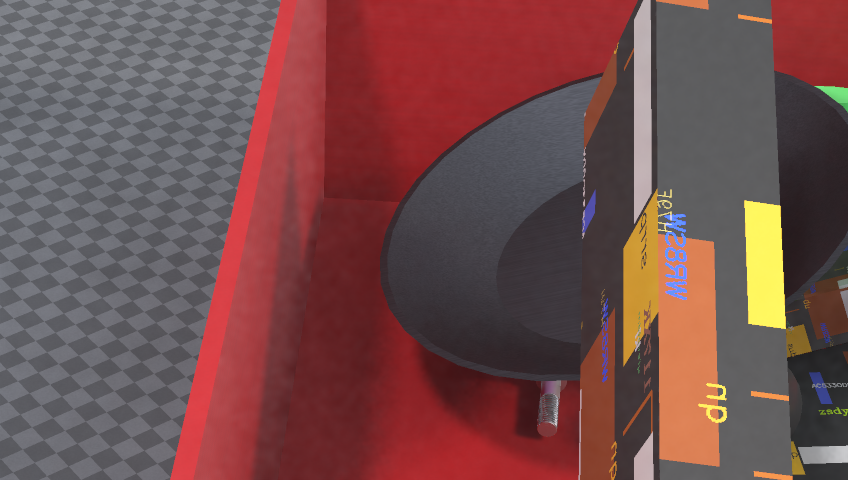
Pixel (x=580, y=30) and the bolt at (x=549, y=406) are 7 inches apart.
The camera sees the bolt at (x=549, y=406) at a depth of 29 inches.
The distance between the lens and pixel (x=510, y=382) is 30 inches.
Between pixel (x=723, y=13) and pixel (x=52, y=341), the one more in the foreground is pixel (x=723, y=13).
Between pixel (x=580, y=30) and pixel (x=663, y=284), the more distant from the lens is pixel (x=580, y=30).
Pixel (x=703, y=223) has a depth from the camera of 22 inches.
